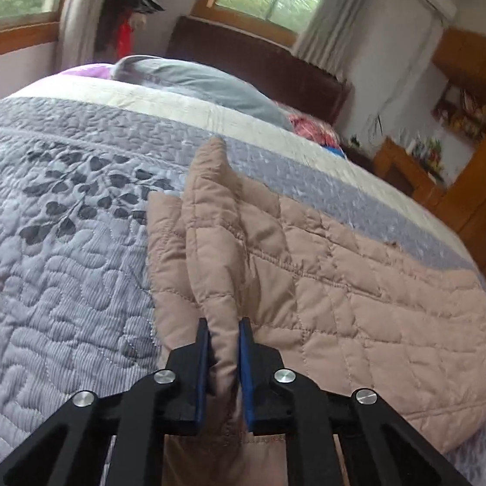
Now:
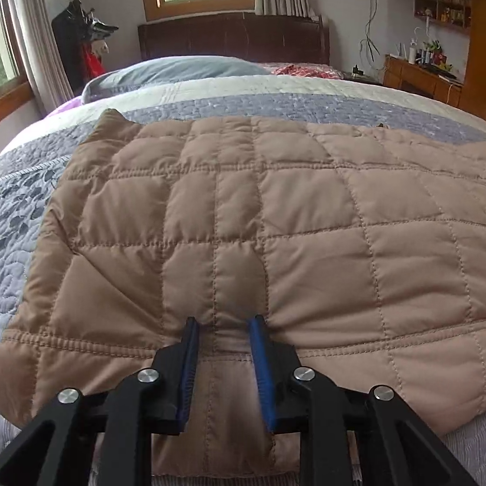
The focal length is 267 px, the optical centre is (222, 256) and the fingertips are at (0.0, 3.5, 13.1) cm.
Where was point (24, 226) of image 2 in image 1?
[70, 223]
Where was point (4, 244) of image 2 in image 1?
[39, 236]
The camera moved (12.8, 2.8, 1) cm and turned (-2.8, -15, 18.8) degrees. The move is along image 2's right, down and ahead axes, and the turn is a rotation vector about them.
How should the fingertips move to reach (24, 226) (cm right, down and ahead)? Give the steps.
In image 1: (70, 223)
Lens distortion: too large to triangulate
Depth by eye ≈ 22.3 cm
Right of the camera ≈ -20.7 cm
Down from the camera ≈ -3.2 cm
Offset = (right, down, depth) − fingertips = (-20.7, -3.2, 22.3) − (0.0, 3.5, 13.1) = (-20.7, -6.7, 9.2) cm
Would the fingertips close on that exact spot? no
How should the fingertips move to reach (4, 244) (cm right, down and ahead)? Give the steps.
In image 1: (39, 236)
Lens distortion: too large to triangulate
Depth by eye ≈ 20.9 cm
Right of the camera ≈ -22.6 cm
Down from the camera ≈ -1.2 cm
Offset = (right, down, depth) − fingertips = (-22.6, -1.2, 20.9) − (0.0, 3.5, 13.1) = (-22.6, -4.7, 7.8) cm
Would the fingertips close on that exact spot? no
